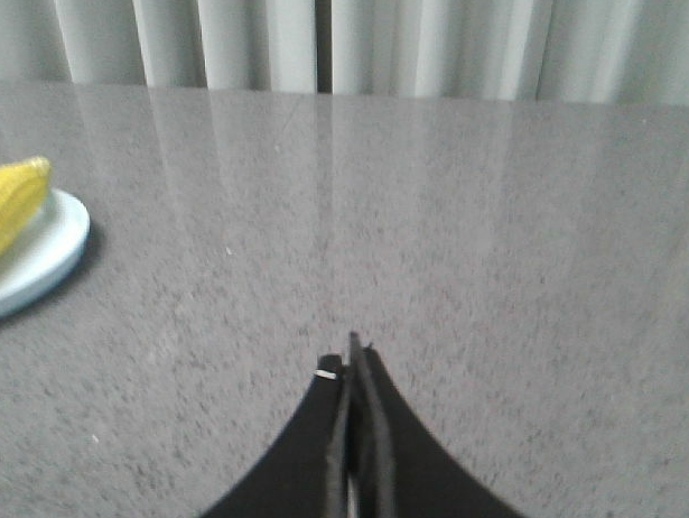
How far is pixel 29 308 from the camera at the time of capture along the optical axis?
1.148ft

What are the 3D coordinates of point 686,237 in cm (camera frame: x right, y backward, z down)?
(26.2, -42.9, -1.7)

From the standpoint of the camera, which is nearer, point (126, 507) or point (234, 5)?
point (126, 507)

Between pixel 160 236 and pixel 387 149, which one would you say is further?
pixel 387 149

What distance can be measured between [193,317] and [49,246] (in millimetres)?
142

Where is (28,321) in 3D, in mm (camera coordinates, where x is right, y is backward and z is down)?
(-193, -341, 38)

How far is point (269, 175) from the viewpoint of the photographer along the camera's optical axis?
0.519m

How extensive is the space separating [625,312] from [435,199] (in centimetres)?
18.2

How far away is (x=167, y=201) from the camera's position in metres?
0.474

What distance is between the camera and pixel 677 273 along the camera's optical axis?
388mm

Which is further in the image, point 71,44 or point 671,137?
point 71,44

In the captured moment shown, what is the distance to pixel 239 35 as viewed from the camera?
2.412 ft

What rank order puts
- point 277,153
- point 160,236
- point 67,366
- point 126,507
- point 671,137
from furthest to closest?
point 671,137
point 277,153
point 160,236
point 67,366
point 126,507

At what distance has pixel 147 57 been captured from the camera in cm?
74.2

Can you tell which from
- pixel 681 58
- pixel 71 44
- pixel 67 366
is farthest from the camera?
pixel 71 44

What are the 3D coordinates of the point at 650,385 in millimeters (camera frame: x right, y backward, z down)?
(163, -300, 67)

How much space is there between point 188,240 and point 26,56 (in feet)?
1.842

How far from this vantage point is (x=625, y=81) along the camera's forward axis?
0.714 meters

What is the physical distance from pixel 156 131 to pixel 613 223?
1.536 feet

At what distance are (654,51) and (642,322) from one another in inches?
19.92

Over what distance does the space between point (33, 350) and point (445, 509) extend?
318 millimetres

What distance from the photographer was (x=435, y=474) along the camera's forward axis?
0.071 m

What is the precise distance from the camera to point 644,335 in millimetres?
333
